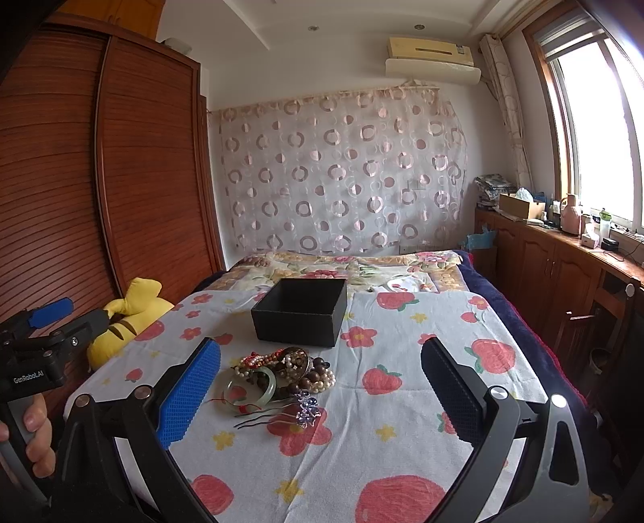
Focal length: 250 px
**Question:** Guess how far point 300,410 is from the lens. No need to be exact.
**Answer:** 24 cm

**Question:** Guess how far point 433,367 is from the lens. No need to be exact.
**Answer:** 9 cm

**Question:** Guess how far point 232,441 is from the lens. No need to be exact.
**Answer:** 21 cm

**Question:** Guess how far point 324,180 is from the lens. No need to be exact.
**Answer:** 209 cm

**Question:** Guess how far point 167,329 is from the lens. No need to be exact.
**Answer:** 42 cm

